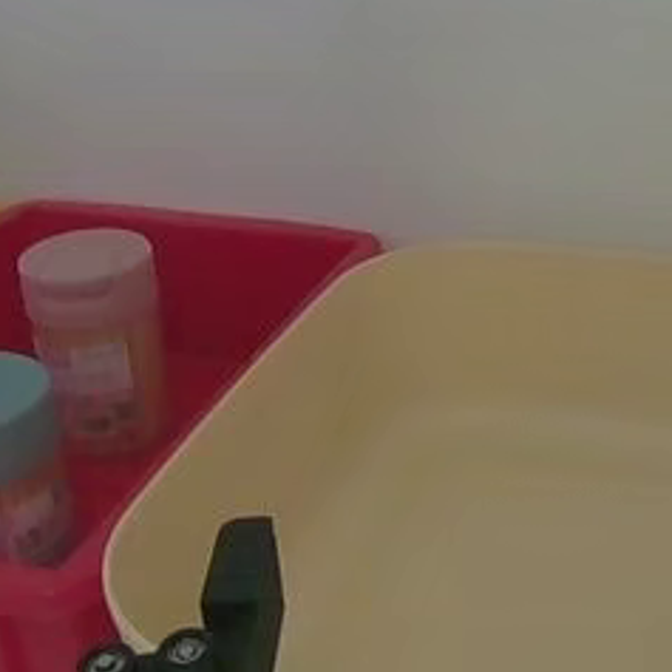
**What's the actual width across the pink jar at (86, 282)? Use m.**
0.046

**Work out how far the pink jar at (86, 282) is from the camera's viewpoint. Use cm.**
40.6

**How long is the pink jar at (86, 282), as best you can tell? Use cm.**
8.7

